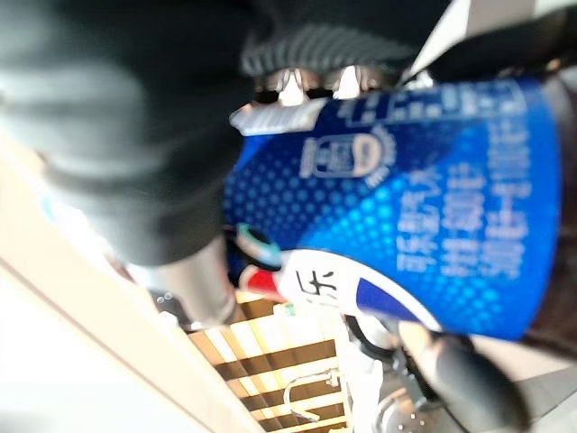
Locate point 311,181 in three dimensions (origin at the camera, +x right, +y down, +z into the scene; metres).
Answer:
(0.011, -0.015, 0.085)

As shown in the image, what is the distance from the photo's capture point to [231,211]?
0.094 meters

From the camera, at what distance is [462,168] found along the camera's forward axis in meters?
0.072

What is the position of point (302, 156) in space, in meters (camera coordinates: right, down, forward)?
(0.008, -0.023, 0.087)

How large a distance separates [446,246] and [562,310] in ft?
0.102

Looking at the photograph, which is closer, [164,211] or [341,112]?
[164,211]

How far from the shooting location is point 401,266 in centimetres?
7.9

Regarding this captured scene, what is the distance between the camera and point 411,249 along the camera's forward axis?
0.254 ft

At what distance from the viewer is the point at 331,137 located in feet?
0.280

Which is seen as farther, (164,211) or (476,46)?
(476,46)

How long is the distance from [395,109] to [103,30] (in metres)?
0.073

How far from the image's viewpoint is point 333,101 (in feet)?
0.302

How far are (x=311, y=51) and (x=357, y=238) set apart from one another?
0.168 ft

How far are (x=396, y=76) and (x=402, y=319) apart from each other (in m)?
0.076

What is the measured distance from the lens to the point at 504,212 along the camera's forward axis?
0.069 m

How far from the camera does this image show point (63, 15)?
0.117ft

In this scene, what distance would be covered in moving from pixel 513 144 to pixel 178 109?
0.076 meters

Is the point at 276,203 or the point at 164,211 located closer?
the point at 164,211

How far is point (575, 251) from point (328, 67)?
0.076 metres

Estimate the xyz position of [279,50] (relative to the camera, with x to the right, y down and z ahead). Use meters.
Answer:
(0.001, -0.045, 0.071)

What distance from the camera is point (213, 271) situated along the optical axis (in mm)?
83
